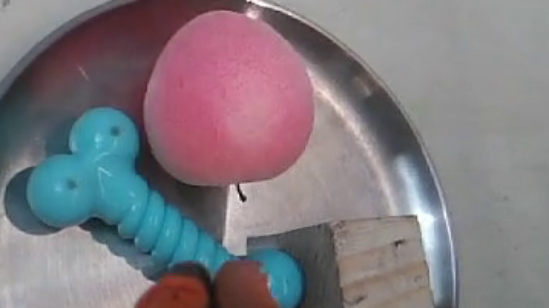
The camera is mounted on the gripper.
[request] Please work out how wide the red apple ball is. In millimeters, please. A rough figure will do.
[reply] Close to 72 millimetres.
[request] How far is the red apple ball at (229,112) located from the plate at (37,296), in millimeters? A rough figure will do.
[reply] Straight line: 110 millimetres.
[request] What's the distance from my viewpoint to the red apple ball, in millimeters? A rough figure will do.
[reply] 302 millimetres, roughly.
